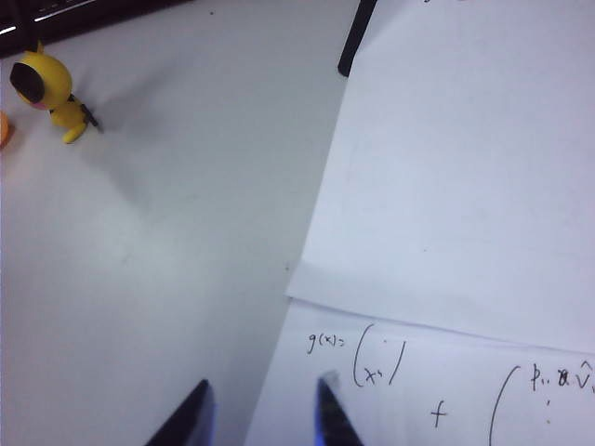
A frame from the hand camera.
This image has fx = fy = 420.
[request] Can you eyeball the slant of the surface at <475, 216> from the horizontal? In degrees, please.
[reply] 0
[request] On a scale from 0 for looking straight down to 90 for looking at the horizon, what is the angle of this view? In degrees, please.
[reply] 37
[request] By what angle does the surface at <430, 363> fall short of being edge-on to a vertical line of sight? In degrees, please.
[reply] 90
